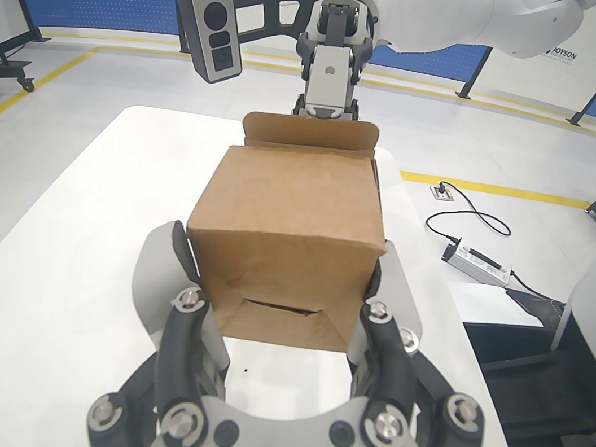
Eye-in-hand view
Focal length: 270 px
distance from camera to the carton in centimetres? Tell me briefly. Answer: The carton has a depth from the camera of 10.5cm.
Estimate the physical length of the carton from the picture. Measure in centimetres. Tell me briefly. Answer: At its longest, the carton measures roughly 11.5cm.
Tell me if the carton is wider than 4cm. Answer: Yes
